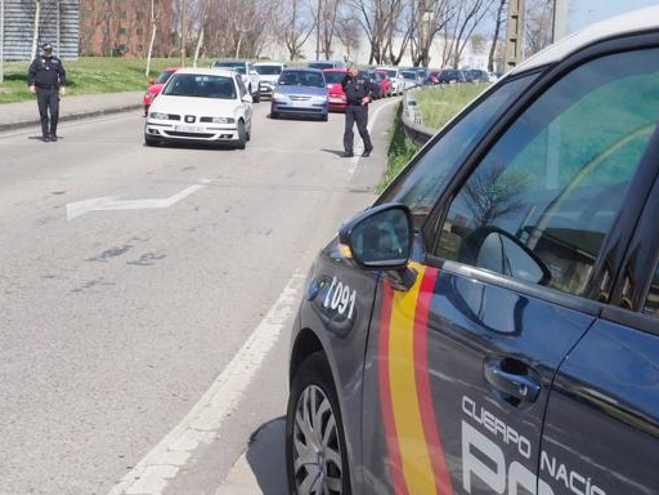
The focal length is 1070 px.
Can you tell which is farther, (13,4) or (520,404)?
(13,4)

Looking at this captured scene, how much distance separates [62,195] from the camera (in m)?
13.9

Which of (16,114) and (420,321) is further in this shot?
(16,114)

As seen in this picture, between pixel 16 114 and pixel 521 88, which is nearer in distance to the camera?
pixel 521 88

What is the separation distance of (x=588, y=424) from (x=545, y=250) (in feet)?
2.26

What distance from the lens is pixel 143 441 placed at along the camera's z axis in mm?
5080

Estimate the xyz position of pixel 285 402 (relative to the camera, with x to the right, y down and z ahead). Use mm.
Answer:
(-242, 844, 5816)

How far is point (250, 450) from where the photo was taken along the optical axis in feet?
16.6

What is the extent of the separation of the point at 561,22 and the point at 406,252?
17.6 ft

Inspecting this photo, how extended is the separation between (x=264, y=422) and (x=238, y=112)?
16897mm

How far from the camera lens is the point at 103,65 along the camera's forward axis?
64.0 m

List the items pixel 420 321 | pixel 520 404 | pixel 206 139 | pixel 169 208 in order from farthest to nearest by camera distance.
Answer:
1. pixel 206 139
2. pixel 169 208
3. pixel 420 321
4. pixel 520 404

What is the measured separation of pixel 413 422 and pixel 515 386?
1.91 ft

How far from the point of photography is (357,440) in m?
3.30

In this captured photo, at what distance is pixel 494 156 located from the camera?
305 centimetres

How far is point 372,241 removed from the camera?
10.3 ft

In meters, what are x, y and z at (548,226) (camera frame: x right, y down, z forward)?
(0.55, -0.05, 2.72)

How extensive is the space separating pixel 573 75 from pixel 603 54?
0.45 ft

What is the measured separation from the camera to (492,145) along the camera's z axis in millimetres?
3054

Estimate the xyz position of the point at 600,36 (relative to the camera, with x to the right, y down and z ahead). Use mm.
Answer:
(660, -513, 2626)

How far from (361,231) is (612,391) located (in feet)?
4.18

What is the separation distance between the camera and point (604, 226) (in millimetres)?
2412

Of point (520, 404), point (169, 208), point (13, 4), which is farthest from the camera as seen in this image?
point (13, 4)
